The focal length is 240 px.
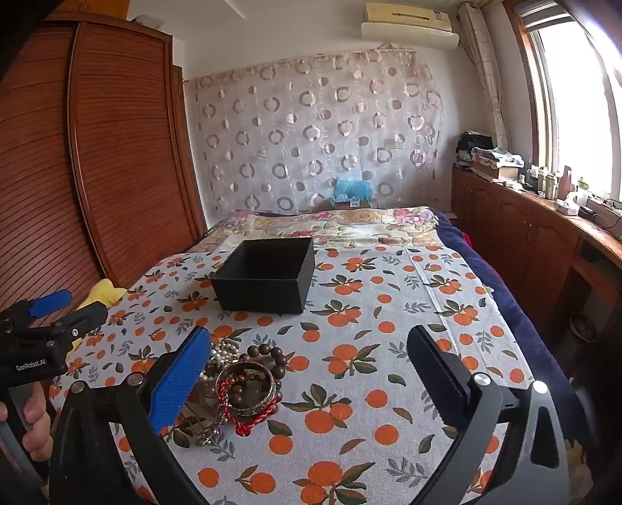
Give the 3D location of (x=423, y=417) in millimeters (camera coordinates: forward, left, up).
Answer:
(168, -105, -143)

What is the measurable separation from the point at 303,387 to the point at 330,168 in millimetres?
2071

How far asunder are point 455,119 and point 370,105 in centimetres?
81.7

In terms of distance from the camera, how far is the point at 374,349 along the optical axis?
0.25m

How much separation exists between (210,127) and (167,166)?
3.639ft

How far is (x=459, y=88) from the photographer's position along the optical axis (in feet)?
4.68

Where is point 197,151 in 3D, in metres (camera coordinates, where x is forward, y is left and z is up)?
(2.023, 1.124, 1.110)

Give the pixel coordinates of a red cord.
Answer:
(248, 421)

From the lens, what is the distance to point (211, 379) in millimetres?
215

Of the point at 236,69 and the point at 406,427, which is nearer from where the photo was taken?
the point at 406,427

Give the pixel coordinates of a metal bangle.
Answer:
(247, 390)

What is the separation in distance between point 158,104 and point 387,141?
1782mm

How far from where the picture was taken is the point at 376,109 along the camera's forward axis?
1699mm

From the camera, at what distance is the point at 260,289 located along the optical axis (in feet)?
1.01

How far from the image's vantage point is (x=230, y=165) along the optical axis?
2.09m

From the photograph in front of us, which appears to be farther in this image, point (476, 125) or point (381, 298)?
point (476, 125)

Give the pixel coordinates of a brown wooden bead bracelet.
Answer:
(268,356)

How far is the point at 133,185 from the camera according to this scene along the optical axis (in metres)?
0.86

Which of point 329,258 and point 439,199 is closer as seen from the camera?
point 329,258

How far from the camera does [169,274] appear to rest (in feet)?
1.52
